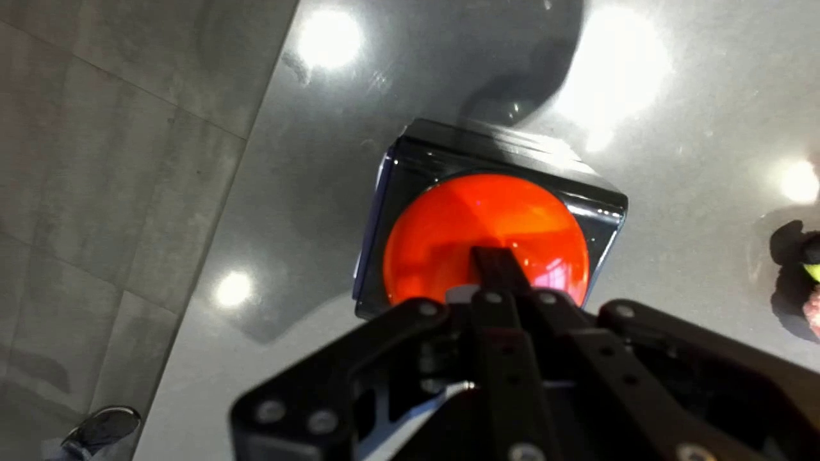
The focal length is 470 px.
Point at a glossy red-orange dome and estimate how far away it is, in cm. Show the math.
Location: (481, 211)
Edge pixels: (387, 240), (584, 238)
Apparent size = √((584 - 387)² + (240 - 238)²) = 197 px
Actual size ≈ 7.7 cm
Depth = focal length · actual size / apparent size = 470 · 7.7 / 197 = 18.4 cm
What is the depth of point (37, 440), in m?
1.627
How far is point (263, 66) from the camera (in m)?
1.117
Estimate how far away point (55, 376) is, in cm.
152.0
